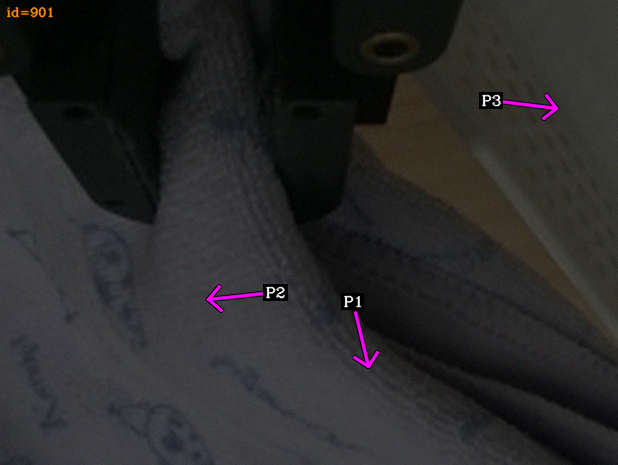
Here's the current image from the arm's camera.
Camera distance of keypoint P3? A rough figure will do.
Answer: 302 mm
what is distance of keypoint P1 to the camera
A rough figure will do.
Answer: 93 mm
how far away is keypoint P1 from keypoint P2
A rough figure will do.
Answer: 23 mm
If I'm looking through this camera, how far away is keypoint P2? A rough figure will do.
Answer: 98 mm
